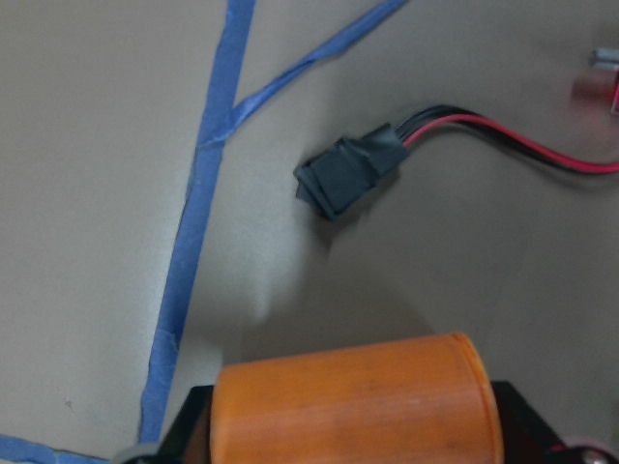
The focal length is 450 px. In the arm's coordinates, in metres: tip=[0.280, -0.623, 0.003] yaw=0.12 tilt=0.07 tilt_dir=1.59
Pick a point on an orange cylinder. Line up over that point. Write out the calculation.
Orange cylinder: at (409, 400)
Where the gripper would land: (347, 394)
Error right in the image ≈ 0.015 m
Error up in the image ≈ 0.013 m
Image right, in the arm's axes = (cos(yaw), sin(yaw)) = (cos(0.12), sin(0.12)) = (0.993, 0.120)
Image up, in the arm's axes = (-sin(yaw), cos(yaw)) = (-0.120, 0.993)
Move = error right * image right + error up * image up = 0.015 * (0.993, 0.120) + 0.013 * (-0.120, 0.993) = (0.013, 0.015) m
New position = tip + move = (0.280, -0.623) + (0.013, 0.015) = (0.293, -0.608) m
Distance to move = sqrt(0.013^2 + 0.015^2) = 0.01985 m
Lined up already (within 0.02 m)? 0.01985 < 0.02, so yes
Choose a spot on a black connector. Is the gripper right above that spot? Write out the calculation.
Black connector: at (336, 178)
Where the gripper would land: (347, 394)
Error right in the image ≈ -0.003 m
Error up in the image ≈ 0.076 m
Image right, in the arm's axes = (cos(yaw), sin(yaw)) = (cos(0.12), sin(0.12)) = (0.993, 0.120)
Image up, in the arm's axes = (-sin(yaw), cos(yaw)) = (-0.120, 0.993)
Move = error right * image right + error up * image up = -0.003 * (0.993, 0.120) + 0.076 * (-0.120, 0.993) = (-0.012, 0.075) m
New position = tip + move = (0.280, -0.623) + (-0.012, 0.075) = (0.268, -0.548) m
Distance to move = sqrt((-0.012)^2 + 0.075^2) = 0.076 m
Lined up (within 0.02 m)? 0.076 >= 0.02, so no
